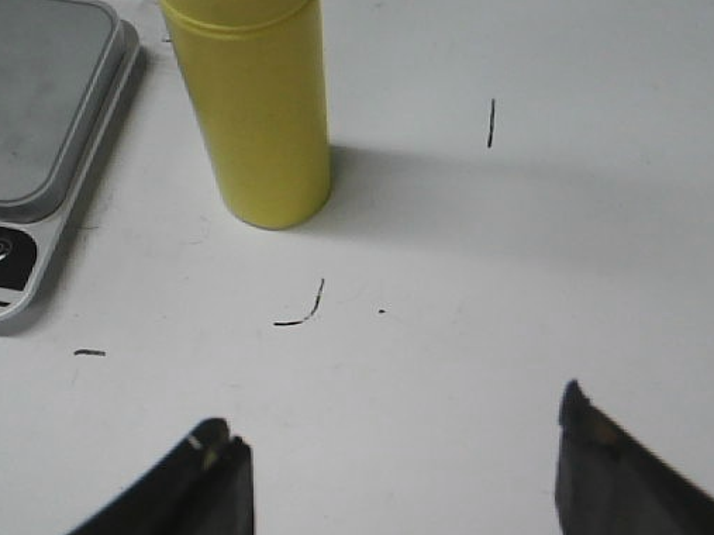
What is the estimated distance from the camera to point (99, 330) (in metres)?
0.362

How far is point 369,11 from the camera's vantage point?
47.2 cm

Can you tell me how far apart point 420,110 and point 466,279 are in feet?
0.395

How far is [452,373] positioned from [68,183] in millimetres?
225

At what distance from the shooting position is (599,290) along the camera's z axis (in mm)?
372

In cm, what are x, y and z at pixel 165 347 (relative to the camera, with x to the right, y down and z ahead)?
(-9.7, 4.1, 35.8)

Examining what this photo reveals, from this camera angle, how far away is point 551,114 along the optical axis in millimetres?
430

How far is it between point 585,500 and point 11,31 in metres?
0.418

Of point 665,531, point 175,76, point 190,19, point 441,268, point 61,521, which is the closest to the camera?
point 665,531

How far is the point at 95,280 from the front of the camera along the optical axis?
0.375 metres

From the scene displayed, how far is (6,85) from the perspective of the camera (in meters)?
0.389

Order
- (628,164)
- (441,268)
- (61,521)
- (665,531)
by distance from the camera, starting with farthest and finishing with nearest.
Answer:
1. (628,164)
2. (441,268)
3. (61,521)
4. (665,531)

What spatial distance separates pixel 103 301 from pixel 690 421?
0.997 ft

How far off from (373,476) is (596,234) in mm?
184

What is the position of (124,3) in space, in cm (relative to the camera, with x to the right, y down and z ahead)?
(-15.3, -17.5, 47.2)

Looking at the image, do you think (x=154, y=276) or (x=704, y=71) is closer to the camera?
(x=154, y=276)

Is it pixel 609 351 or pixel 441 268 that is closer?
pixel 609 351

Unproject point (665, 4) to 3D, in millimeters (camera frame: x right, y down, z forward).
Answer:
(213, -181, 475)

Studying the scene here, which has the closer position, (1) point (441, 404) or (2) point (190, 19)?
(2) point (190, 19)

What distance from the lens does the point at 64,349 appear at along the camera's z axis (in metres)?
0.357

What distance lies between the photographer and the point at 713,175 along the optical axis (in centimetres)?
40.8

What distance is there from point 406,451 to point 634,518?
0.257m

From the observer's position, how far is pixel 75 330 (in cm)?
36.2
